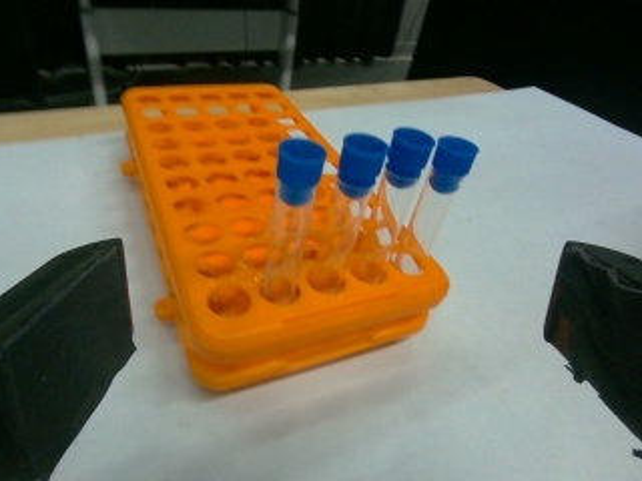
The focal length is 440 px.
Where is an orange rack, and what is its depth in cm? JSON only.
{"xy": [209, 131], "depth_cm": 29.0}
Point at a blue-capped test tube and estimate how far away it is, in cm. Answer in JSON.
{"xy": [301, 161], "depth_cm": 14.0}
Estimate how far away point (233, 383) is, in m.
0.188
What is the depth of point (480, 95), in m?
0.566
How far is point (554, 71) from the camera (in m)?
1.071
